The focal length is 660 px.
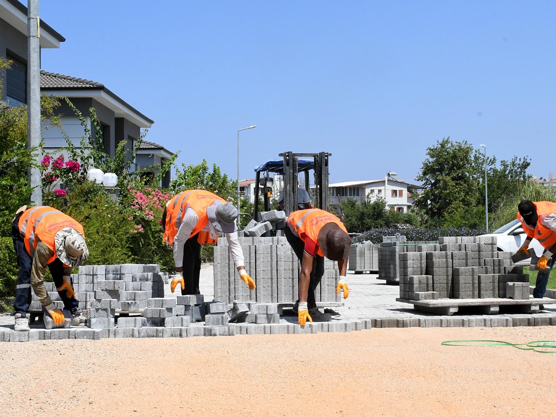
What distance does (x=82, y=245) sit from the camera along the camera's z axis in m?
8.14

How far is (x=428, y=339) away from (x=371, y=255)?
14.8 meters

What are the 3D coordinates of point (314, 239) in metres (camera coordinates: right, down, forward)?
(0.47, 0.40, 8.44)

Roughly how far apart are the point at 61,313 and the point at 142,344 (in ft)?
5.19

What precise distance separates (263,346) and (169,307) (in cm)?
170

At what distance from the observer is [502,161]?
55287mm

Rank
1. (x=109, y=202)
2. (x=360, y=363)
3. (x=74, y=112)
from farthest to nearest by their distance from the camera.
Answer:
(x=74, y=112)
(x=109, y=202)
(x=360, y=363)

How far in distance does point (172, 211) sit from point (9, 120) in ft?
17.5

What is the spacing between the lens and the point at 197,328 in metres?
8.33

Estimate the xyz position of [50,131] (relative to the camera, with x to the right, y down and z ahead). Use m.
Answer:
(-8.52, -2.89, 25.12)

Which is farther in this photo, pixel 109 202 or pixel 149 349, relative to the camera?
pixel 109 202

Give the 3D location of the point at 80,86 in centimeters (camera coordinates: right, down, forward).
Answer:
(-703, -432, 2379)

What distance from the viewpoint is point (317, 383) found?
17.4ft

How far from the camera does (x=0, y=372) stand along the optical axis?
6.05 meters

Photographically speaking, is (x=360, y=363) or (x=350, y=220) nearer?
(x=360, y=363)

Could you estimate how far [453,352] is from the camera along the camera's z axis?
682 cm

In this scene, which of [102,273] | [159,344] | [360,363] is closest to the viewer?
[360,363]

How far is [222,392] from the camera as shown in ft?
16.6

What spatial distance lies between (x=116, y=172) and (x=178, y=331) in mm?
13934

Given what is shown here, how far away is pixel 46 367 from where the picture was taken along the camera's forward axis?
20.5 feet

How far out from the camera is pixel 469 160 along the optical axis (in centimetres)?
6315

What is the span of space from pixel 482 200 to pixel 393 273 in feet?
133
